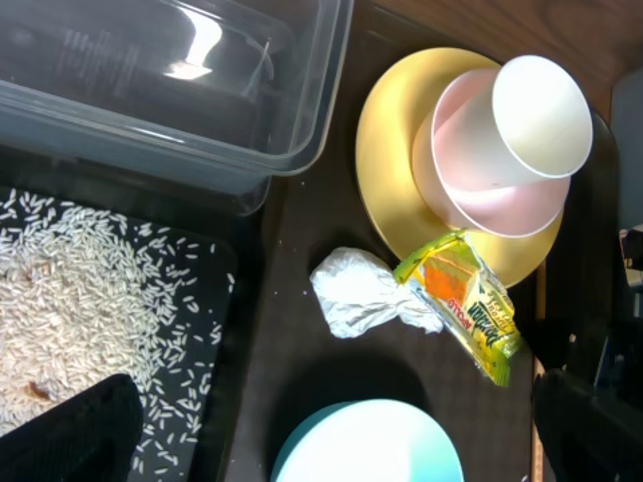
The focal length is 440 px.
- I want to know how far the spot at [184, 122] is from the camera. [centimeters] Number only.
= 27.0
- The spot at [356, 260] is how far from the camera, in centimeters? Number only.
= 26.5
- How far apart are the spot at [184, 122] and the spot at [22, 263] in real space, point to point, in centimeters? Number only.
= 11.9
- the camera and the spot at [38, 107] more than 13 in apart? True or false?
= False
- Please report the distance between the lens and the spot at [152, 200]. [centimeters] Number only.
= 25.9
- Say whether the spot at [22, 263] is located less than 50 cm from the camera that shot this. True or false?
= True
